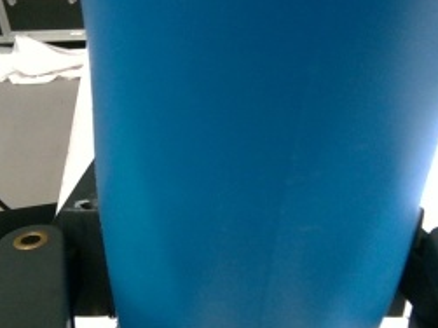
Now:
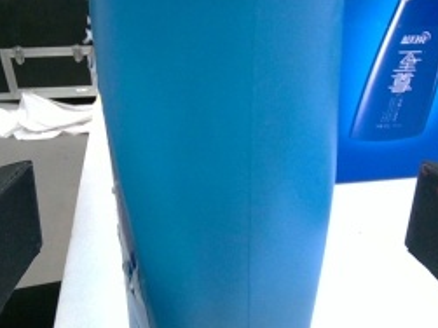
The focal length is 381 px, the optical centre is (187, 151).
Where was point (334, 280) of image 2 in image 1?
hidden
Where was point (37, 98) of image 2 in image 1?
[31, 41]
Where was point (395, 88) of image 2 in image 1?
hidden
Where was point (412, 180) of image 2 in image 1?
hidden
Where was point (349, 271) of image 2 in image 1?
hidden
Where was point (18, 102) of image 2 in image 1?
[11, 45]
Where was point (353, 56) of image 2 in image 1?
out of view
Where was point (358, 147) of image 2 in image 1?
hidden
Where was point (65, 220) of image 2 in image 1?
[63, 162]
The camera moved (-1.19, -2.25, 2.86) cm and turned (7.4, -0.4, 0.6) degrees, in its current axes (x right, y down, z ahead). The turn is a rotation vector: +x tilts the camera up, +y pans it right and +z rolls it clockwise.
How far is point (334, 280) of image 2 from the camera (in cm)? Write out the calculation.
In image 1: hidden, so can't triangulate
Depth ≈ 25.4 cm
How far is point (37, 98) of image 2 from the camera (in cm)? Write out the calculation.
In image 1: (31, 41)
Lens distortion: small
Corrected for the turn = (31, 41) rotated by (-7.4, 0.4, -0.6) degrees = (38, 94)
Parallax in y = 94 - 98 = -4 px, too small to triangulate
Depth ≈ 183.4 cm
